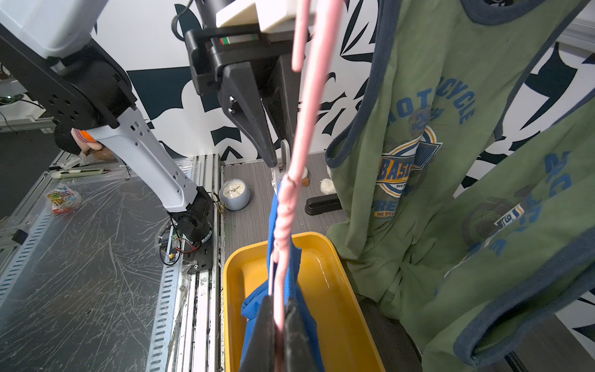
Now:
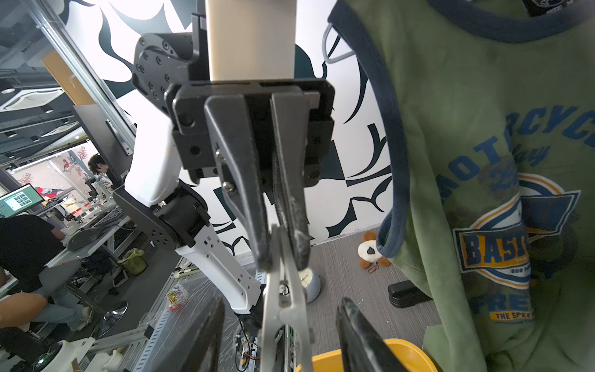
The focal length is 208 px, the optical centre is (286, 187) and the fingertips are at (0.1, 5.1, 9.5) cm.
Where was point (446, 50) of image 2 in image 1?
[438, 1]
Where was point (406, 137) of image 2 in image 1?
[387, 66]
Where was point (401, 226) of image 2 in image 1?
[351, 143]
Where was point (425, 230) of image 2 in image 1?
[368, 148]
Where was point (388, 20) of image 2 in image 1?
out of view
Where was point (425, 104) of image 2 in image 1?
[407, 43]
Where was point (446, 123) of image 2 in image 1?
[411, 66]
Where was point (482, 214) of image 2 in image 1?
[399, 144]
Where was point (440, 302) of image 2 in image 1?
[357, 200]
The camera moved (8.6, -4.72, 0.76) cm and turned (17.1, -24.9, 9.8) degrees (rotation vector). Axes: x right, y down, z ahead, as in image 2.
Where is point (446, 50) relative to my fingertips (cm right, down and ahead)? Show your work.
Match in image 1: (438, 1)
Lens distortion: small, but non-square pixels can throw off triangulation
Depth ≈ 18.1 cm
Right of the camera ≈ 13.9 cm
Down from the camera ≈ -11.1 cm
Offset = (right, down, depth) − fingertips = (13.9, -11.1, 18.1) − (0.1, 5.1, 9.5) = (13.8, -16.2, 8.6) cm
Between the fingers? no
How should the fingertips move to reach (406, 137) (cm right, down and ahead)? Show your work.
Match in image 1: (387, 66)
Lens distortion: small
Corrected for the turn = (387, 66) rotated by (-17.1, 24.9, -9.8) degrees = (482, 88)
Parallax in x = 482 − 406 = 76 px
Pixels from centre = 482 − 286 = 196 px
Depth = (focal length × move right − pixels from centre × move ahead) / parallax = (208 × 8.6 − 196 × 0.76) / 76 = (1788.8 − 148.96) / 76 = 1639.84 / 76 = 21.6 cm
Right of the camera ≈ 12.5 cm
Down from the camera ≈ -4.8 cm
Offset = (right, down, depth) − fingertips = (12.5, -4.8, 21.6) − (0.1, 5.1, 9.5) = (12.4, -9.9, 12.1) cm
Between the fingers? no
